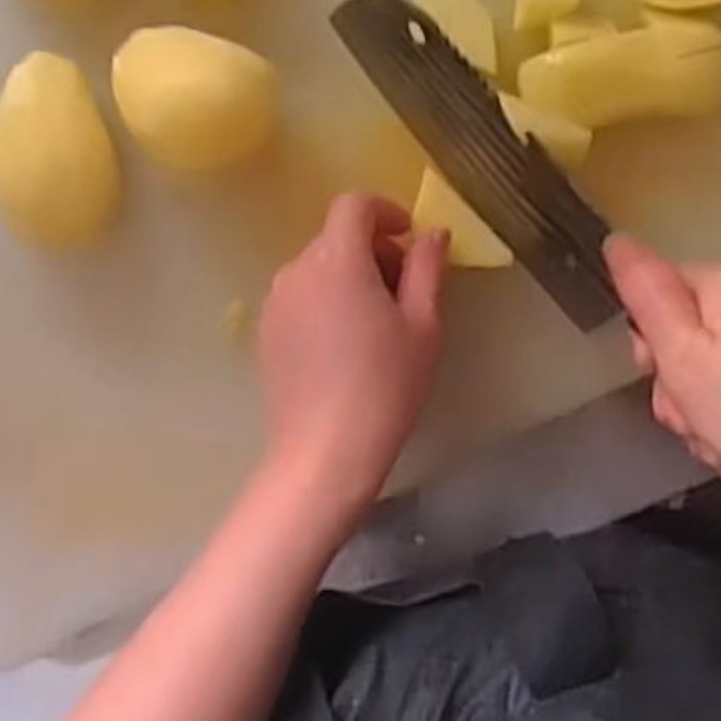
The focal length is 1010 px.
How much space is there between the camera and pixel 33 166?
42.0 centimetres

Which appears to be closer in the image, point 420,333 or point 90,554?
point 420,333

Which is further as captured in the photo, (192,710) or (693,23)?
(693,23)

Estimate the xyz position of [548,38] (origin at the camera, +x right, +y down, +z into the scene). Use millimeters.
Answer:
(80, -138, 431)

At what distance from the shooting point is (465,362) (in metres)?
0.43

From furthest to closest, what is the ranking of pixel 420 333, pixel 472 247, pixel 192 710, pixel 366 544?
pixel 366 544
pixel 472 247
pixel 420 333
pixel 192 710

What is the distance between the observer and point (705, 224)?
0.43 metres

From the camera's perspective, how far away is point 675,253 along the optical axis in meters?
0.42

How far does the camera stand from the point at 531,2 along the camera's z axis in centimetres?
42.3

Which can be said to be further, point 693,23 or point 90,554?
point 90,554

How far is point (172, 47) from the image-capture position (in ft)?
1.35

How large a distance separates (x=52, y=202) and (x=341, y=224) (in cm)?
13.1

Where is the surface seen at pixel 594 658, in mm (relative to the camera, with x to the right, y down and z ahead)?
(65, 83, 287)

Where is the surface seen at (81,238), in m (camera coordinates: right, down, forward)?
(-0.123, -0.053, 0.438)

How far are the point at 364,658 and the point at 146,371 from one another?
0.579 feet

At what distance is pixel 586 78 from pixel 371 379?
6.17 inches

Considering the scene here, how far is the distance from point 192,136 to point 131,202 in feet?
0.18

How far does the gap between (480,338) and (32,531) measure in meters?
0.23

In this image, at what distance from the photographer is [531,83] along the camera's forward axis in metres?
0.42

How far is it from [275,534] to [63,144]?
0.20m

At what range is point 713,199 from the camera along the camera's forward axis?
42.8 centimetres

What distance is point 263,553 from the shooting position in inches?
13.74

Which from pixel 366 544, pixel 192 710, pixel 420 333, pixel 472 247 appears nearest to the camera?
pixel 192 710
